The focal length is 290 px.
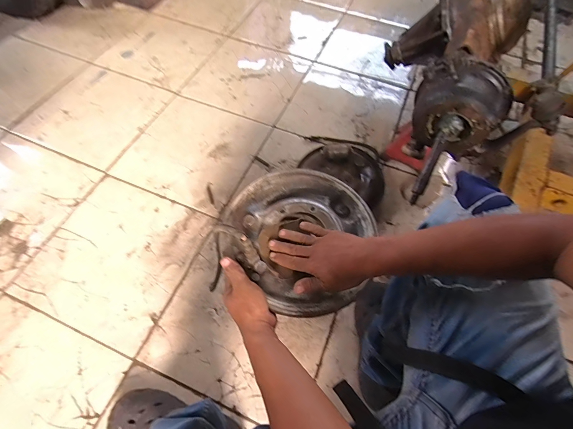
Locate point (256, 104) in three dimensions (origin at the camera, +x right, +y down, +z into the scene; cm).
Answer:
(-11.1, -41.3, 109.8)

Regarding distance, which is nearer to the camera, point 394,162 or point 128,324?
point 128,324

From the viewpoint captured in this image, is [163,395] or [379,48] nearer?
[163,395]

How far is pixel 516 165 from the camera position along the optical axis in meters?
0.76

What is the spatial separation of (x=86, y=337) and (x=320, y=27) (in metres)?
1.40

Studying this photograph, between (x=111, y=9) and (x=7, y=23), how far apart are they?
1.398ft

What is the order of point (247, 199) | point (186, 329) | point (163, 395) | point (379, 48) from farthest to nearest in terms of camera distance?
point (379, 48), point (186, 329), point (163, 395), point (247, 199)

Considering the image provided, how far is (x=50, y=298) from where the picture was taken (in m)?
0.75

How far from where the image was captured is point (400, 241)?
1.277 ft

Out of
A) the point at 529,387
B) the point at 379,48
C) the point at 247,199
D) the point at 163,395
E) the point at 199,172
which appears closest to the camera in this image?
the point at 529,387

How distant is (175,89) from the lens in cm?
111.2

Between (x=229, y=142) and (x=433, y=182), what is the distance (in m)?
0.68

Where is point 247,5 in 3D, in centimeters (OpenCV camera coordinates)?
(-18.4, -98.0, 137.0)

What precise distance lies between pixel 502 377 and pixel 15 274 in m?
1.08

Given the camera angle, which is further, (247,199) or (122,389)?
(122,389)

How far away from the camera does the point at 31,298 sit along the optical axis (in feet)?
2.48

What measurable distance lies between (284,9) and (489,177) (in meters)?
1.14

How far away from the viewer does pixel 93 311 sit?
74.3 centimetres

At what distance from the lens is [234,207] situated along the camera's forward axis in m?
0.52

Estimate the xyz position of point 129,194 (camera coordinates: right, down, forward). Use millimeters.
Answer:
(-483, -61, 899)

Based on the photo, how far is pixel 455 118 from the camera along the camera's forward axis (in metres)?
0.63

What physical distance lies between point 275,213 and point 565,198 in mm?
752

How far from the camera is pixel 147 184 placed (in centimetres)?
91.7
